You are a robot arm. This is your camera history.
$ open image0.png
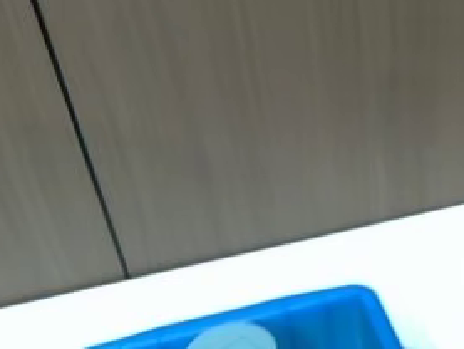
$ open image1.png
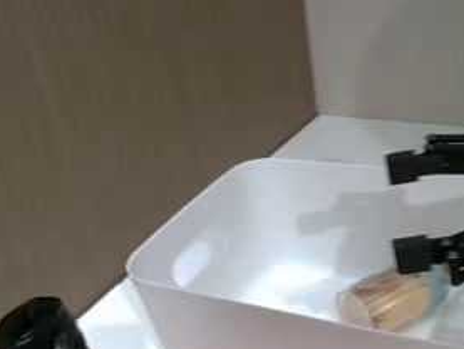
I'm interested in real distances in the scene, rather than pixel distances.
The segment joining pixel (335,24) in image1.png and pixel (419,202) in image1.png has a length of 16.4 inches.
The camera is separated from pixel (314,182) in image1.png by 22.7 inches.
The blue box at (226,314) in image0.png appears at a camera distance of 14.7 inches.
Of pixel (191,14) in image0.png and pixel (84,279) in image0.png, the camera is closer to pixel (191,14) in image0.png.
